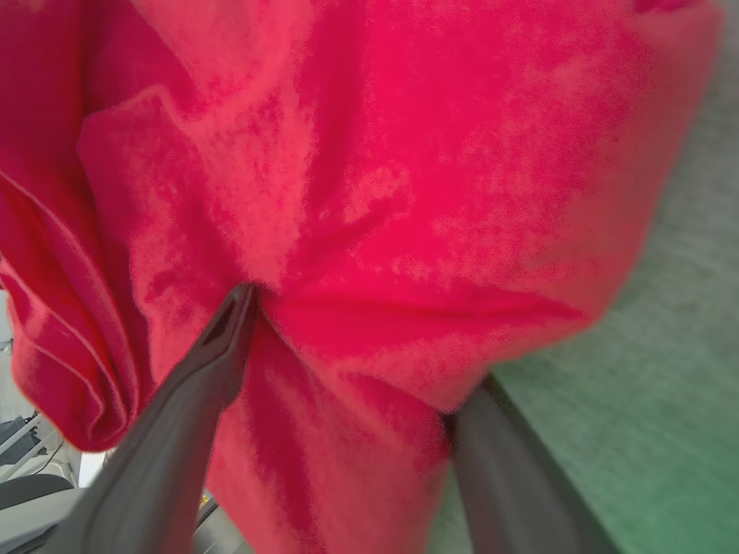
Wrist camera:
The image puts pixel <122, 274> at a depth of 11.8cm.
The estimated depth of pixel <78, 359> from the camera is 12.3cm.
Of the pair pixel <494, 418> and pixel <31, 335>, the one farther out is pixel <31, 335>.
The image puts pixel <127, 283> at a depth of 11.8cm.
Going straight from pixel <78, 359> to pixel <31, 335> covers 1.8cm.
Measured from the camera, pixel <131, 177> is 10.8cm away.
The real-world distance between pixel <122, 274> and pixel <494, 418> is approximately 11.8cm.
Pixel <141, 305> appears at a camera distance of 11.6cm.
